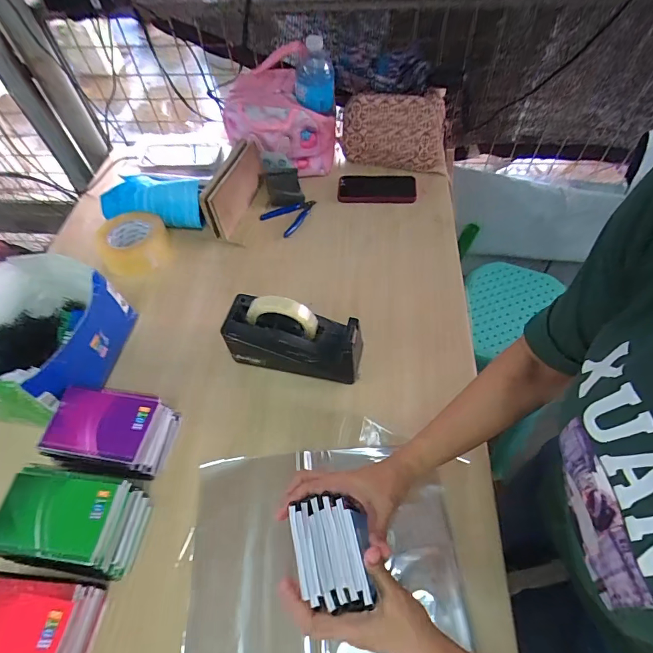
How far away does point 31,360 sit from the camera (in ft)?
2.281

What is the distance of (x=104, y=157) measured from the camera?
1.149 metres

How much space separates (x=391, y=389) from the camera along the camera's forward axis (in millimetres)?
688

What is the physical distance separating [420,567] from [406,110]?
0.890 metres

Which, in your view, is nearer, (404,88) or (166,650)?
(166,650)

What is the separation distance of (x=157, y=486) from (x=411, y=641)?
0.379m

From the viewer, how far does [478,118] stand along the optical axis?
1.009 meters

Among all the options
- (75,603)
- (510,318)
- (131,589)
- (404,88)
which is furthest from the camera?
(510,318)

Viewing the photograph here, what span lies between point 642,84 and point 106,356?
1.324 metres

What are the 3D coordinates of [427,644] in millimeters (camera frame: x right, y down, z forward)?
(93, 292, 367)

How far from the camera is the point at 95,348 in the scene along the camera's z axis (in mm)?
625

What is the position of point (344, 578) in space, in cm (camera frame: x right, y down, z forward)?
(1.8, 24.4, 38.7)

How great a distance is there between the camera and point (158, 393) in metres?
0.678

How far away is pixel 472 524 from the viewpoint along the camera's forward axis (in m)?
0.528

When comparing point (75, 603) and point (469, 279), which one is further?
point (469, 279)

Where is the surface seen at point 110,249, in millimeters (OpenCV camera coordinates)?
(-426, -151, 787)

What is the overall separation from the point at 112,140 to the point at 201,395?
3.005 ft

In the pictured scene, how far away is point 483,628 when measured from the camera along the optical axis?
0.461 meters

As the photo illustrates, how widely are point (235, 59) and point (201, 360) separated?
75.3 cm

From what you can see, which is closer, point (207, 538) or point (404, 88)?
point (207, 538)

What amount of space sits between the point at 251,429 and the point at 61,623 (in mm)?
300

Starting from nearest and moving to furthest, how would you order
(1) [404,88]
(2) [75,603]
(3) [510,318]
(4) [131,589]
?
1. (2) [75,603]
2. (4) [131,589]
3. (1) [404,88]
4. (3) [510,318]

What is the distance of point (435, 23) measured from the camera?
902 millimetres
